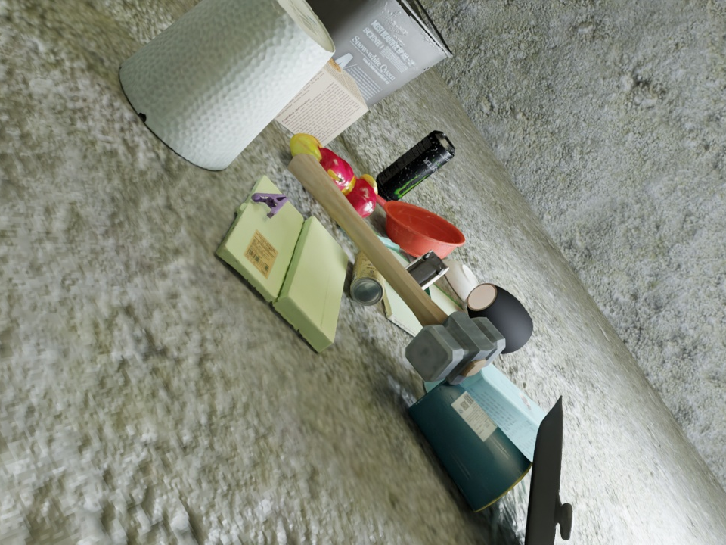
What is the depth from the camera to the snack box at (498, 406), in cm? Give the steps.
Edges: (461, 383), (532, 461)
True size across the view ~ 12.5 cm
Size in pixels = sqrt((532 - 461)**2 + (461 - 383)**2) = 105 px
Focal length ~ 690 px
Depth = focal length * true size / size in pixels = 690 * 12.5 / 105 = 82.1 cm
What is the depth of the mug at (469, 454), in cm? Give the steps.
Edges: (424, 395), (507, 492)
True size across the view ~ 13.0 cm
Size in pixels = sqrt((507 - 424)**2 + (492 - 395)**2) = 128 px
Depth = focal length * true size / size in pixels = 690 * 13.0 / 128 = 70.1 cm
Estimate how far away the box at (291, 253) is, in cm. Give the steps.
Edges: (236, 209), (339, 310)
True size across the view ~ 14.2 cm
Size in pixels = sqrt((339 - 236)**2 + (310 - 209)**2) = 144 px
Depth = focal length * true size / size in pixels = 690 * 14.2 / 144 = 68.0 cm
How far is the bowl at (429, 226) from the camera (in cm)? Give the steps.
Edges: (382, 204), (464, 243)
True size across the view ~ 13.3 cm
Size in pixels = sqrt((464 - 382)**2 + (243 - 204)**2) = 91 px
Depth = focal length * true size / size in pixels = 690 * 13.3 / 91 = 100.8 cm
